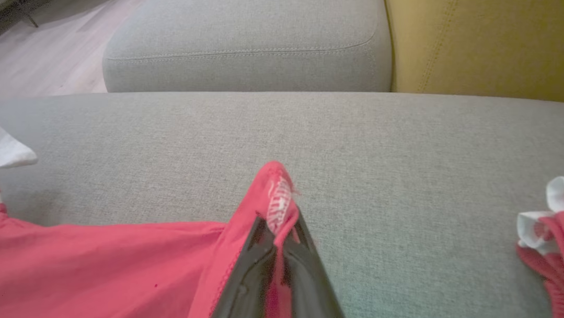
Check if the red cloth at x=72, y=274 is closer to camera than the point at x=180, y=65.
yes
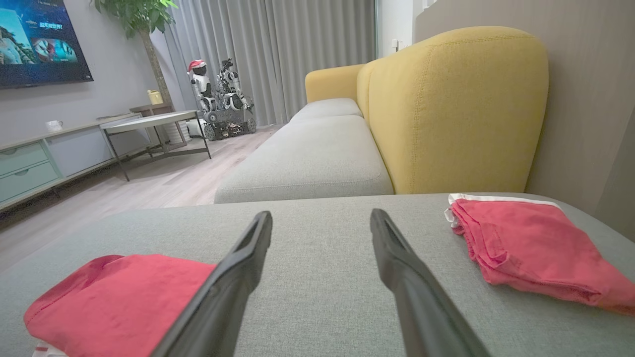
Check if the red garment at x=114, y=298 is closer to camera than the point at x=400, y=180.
yes
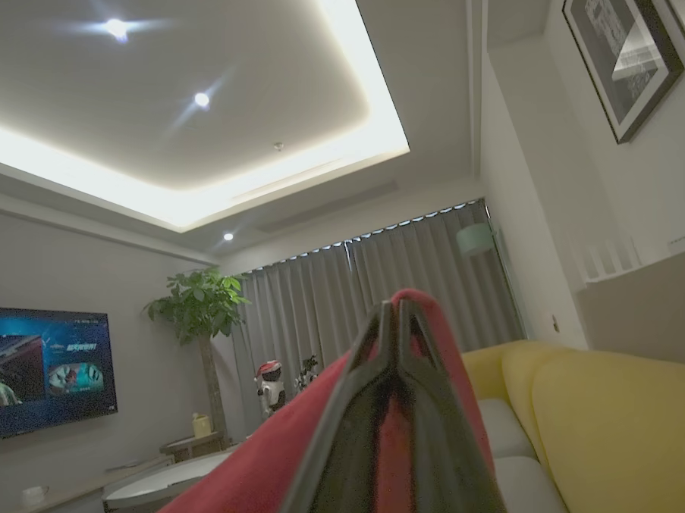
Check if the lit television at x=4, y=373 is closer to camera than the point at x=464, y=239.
yes
